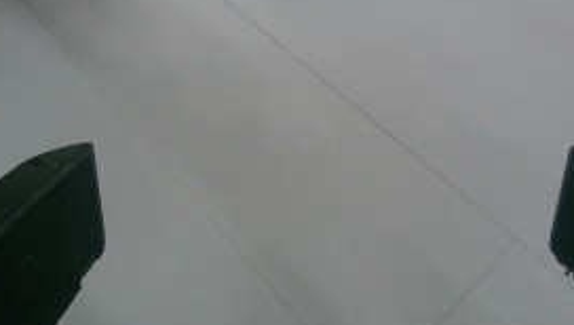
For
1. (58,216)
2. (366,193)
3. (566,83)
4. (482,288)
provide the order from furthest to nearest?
(566,83) > (366,193) > (482,288) > (58,216)

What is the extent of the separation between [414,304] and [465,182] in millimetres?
62

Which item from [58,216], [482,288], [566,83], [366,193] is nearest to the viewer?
[58,216]

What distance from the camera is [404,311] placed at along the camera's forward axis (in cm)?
19.2

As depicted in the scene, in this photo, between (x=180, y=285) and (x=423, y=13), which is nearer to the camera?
(x=180, y=285)

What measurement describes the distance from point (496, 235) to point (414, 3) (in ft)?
0.47

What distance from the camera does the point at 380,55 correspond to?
251 millimetres

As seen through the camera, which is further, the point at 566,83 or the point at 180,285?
the point at 566,83

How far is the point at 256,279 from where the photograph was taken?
201 mm

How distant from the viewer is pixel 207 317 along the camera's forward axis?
196 millimetres

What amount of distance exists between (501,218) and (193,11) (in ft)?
0.67

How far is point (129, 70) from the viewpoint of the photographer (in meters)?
0.26

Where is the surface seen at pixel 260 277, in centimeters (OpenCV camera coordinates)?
(-1.1, 5.0, 20.2)

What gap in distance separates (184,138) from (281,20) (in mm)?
93

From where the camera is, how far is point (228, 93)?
0.805 ft

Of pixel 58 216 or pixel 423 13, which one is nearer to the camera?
pixel 58 216

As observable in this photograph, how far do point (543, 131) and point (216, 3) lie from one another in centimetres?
19.5

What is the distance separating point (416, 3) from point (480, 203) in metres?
0.13

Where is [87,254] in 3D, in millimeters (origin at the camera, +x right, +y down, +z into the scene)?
(-37, 17, 85)

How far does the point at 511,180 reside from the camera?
0.21 m

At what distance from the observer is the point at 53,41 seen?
26.9 centimetres

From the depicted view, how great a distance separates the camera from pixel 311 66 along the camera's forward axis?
0.25 metres

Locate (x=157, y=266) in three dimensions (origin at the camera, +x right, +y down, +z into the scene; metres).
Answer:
(-0.058, 0.046, 0.206)
